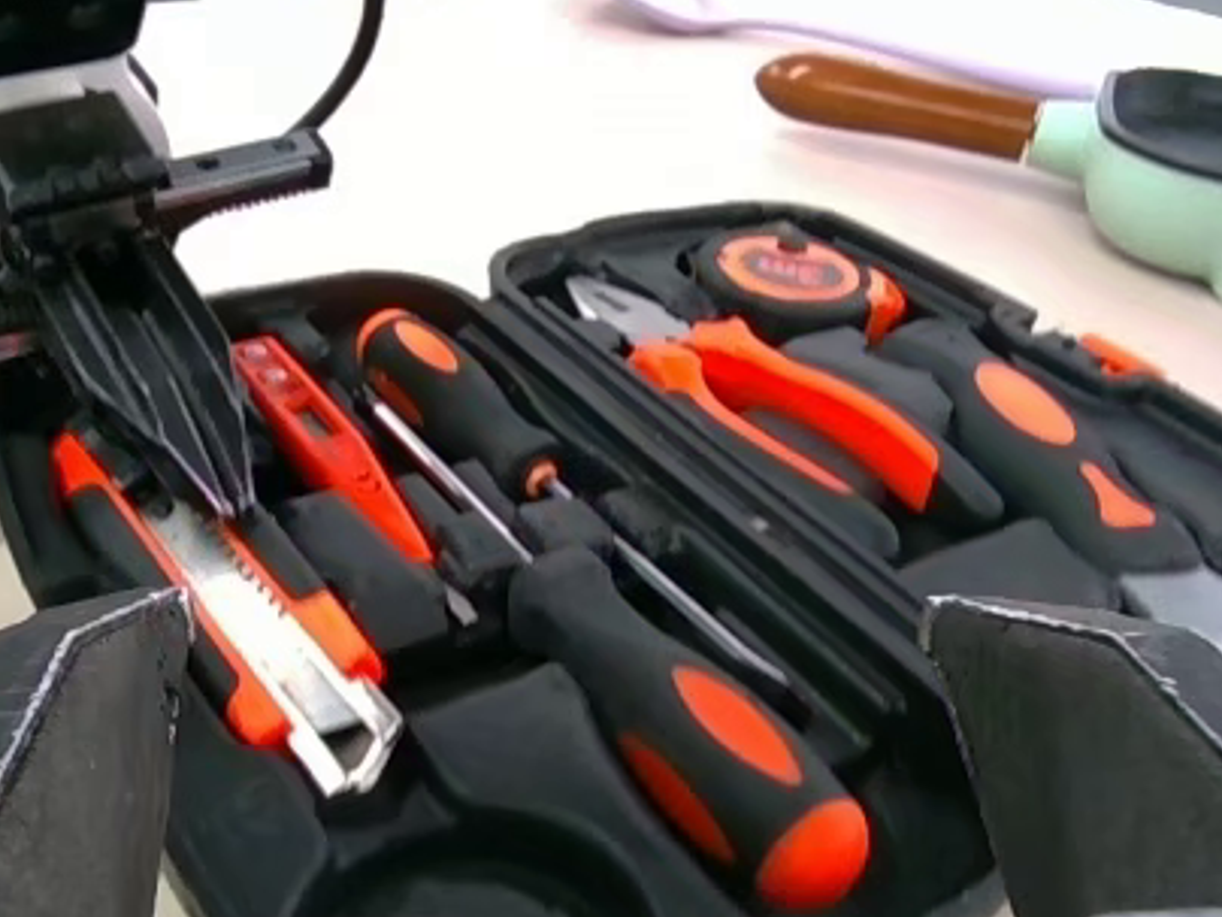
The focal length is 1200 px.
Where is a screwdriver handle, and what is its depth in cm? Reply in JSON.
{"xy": [733, 779], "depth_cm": 20.5}
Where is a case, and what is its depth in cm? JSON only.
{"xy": [506, 827], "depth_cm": 20.7}
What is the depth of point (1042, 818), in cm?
8.6
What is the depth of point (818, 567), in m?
0.26
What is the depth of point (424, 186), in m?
0.49
